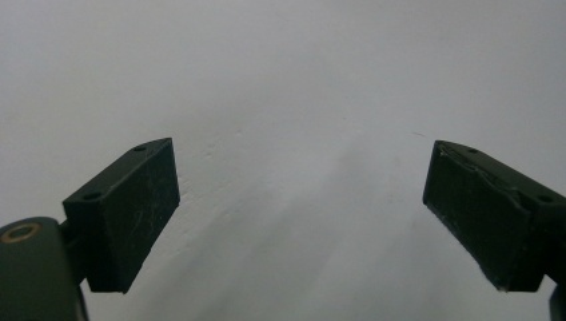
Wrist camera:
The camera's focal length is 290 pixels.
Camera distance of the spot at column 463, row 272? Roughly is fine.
Estimated at 123 mm.
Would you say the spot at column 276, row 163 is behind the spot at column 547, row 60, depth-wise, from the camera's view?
no
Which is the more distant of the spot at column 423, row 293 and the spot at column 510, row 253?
It would be the spot at column 423, row 293.
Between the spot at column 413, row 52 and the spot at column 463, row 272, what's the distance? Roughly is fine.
The distance is about 128 mm.
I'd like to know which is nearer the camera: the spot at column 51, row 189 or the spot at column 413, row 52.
The spot at column 51, row 189 is closest.
